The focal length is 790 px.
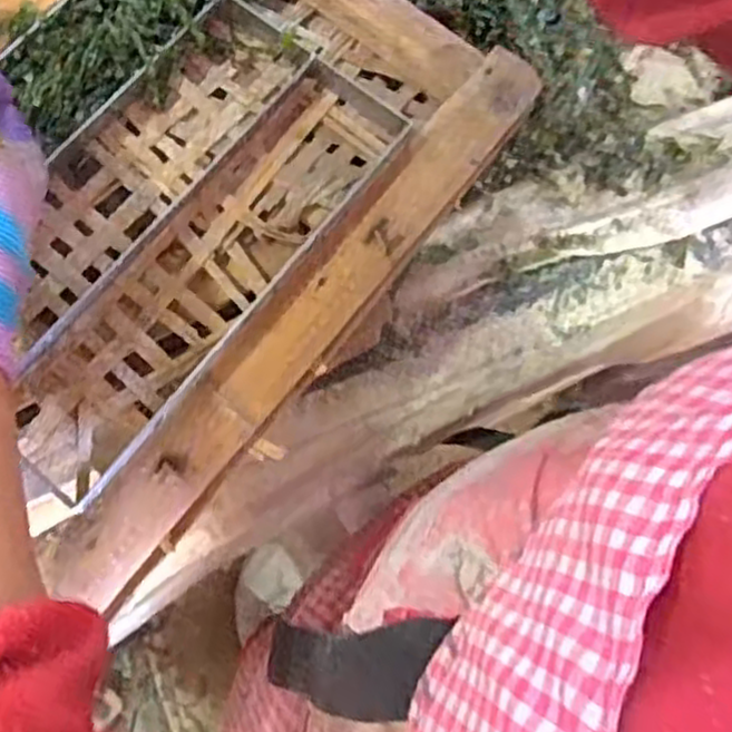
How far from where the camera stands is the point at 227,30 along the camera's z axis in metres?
0.40

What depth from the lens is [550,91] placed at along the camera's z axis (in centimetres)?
56.4

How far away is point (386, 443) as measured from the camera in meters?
0.49

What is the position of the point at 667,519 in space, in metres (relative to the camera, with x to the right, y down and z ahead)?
(0.061, 0.029, 0.202)

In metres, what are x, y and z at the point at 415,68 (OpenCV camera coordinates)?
(0.026, -0.162, 0.420)

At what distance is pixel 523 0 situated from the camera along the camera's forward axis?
52.8cm

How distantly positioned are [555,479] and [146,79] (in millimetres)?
253

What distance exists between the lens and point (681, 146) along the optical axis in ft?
1.95

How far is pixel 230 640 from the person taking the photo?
125.6cm

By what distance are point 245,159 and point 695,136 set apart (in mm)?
359

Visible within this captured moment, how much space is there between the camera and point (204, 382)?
36.3 cm

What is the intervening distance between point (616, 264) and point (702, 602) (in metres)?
0.39

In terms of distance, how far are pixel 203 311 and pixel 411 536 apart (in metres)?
0.13

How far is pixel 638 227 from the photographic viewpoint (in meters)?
0.56

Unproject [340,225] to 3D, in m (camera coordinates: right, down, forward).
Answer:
(-0.014, -0.071, 0.387)

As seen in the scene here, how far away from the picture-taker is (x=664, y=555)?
0.638 ft
